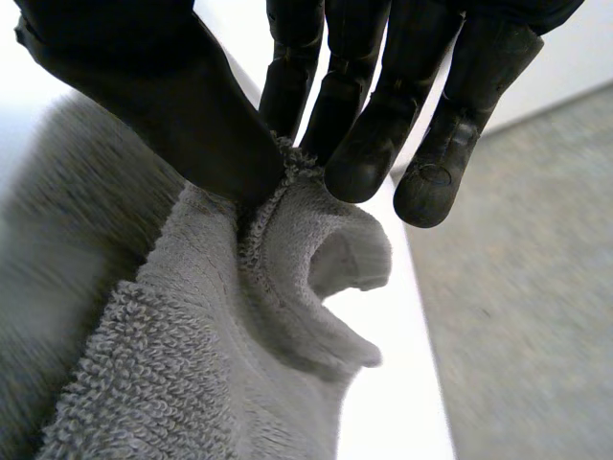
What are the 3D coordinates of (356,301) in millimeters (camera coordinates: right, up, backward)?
(57, -79, -402)

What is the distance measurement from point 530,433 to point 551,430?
1.02 inches

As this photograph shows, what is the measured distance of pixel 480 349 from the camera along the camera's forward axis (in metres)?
0.591

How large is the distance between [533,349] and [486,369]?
0.073 m

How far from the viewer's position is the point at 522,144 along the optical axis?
2.383 ft

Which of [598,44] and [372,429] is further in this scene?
[598,44]

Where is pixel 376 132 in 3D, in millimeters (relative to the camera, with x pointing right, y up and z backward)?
(23, 30, -119)

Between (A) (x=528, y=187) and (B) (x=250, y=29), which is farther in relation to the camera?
(A) (x=528, y=187)

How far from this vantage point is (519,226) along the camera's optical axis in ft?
2.137

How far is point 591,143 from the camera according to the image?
2.154 ft

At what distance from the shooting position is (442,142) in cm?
11.5

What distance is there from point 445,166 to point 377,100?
3.1cm

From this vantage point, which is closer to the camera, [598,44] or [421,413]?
[421,413]

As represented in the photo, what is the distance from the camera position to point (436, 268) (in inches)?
27.40

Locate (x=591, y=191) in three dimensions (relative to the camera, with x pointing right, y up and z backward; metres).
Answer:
(0.476, 0.059, -0.617)

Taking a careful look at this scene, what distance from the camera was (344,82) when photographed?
13.6 centimetres

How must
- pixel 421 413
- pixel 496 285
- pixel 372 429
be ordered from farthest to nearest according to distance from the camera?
pixel 496 285
pixel 421 413
pixel 372 429

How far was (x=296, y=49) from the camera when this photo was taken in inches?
5.57

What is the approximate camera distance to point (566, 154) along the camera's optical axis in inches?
26.37

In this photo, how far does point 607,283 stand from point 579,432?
21.2 cm

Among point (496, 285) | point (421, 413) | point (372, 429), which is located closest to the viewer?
point (372, 429)

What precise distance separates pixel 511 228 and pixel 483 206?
0.071 m

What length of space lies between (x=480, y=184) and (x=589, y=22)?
0.990 feet
